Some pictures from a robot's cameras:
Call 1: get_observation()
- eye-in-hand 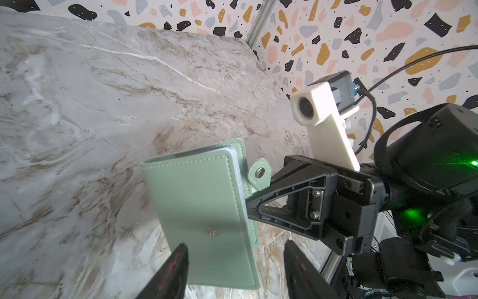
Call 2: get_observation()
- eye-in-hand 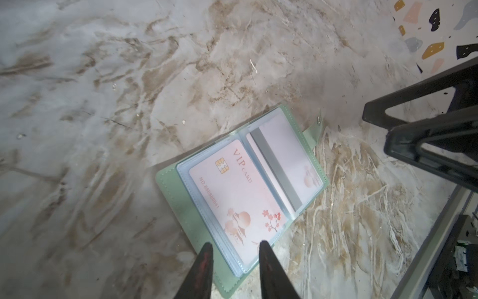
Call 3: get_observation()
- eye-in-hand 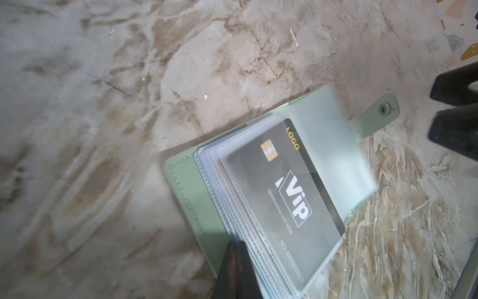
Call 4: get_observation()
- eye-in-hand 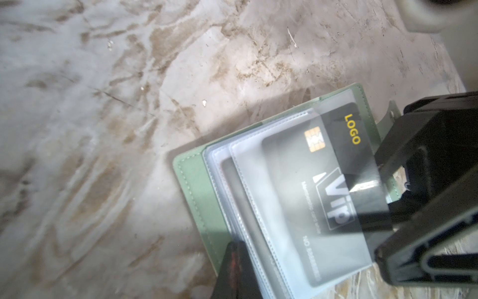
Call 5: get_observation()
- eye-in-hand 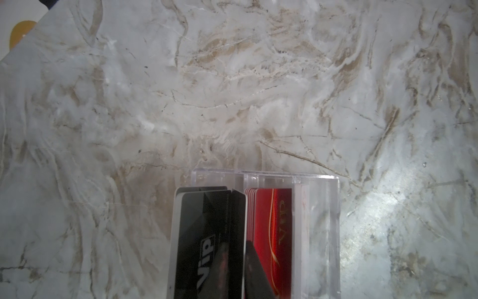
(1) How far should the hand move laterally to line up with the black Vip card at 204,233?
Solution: 1.8 centimeters to the left
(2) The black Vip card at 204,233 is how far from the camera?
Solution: About 10.1 centimeters
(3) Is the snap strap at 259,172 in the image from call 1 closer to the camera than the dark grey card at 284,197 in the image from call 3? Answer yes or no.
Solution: No
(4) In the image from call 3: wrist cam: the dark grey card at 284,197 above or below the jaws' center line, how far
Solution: 2.1 centimeters up
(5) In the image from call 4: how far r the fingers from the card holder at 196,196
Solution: About 3.7 centimeters
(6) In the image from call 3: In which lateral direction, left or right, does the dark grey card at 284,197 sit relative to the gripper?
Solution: Right
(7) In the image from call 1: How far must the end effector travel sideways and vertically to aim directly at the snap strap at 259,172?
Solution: 2.2 centimeters to the right, then 1.2 centimeters up
